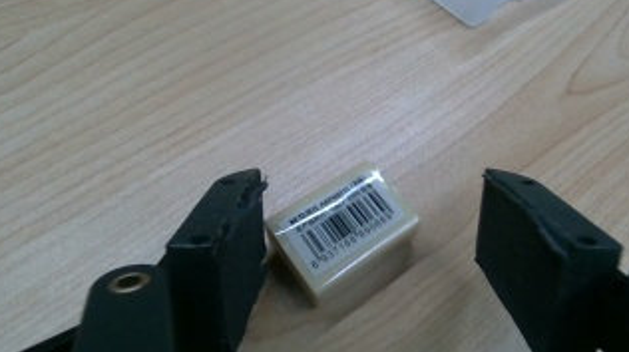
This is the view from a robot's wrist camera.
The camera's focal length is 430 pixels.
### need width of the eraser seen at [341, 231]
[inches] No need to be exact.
1 inch.

